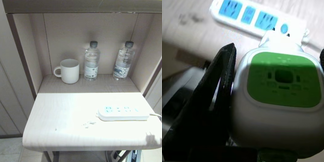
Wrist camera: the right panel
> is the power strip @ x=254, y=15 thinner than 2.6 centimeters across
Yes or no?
No.
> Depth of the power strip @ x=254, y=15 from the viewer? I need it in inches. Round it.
Approximately 13 inches.
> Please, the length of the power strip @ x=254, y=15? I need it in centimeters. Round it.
Approximately 17 centimeters.
